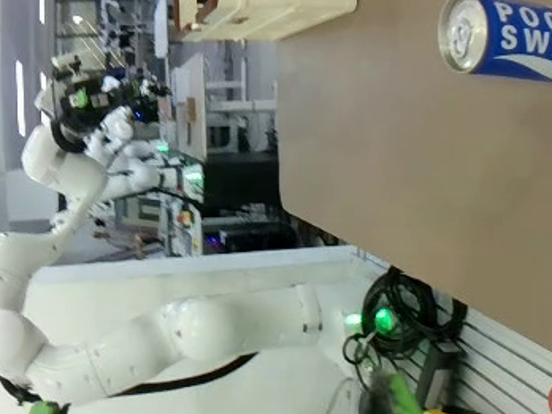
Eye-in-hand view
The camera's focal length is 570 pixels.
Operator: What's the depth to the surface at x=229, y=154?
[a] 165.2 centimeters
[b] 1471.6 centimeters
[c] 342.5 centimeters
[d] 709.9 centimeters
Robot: [c] 342.5 centimeters
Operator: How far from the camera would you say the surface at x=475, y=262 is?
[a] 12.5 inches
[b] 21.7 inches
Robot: [b] 21.7 inches
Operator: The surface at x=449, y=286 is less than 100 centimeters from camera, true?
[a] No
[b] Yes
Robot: [b] Yes
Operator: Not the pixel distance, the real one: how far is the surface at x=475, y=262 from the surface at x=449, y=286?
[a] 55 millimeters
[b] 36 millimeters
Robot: [a] 55 millimeters
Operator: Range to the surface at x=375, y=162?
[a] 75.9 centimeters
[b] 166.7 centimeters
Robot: [a] 75.9 centimeters
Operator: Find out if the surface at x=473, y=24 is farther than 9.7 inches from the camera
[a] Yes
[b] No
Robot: [a] Yes
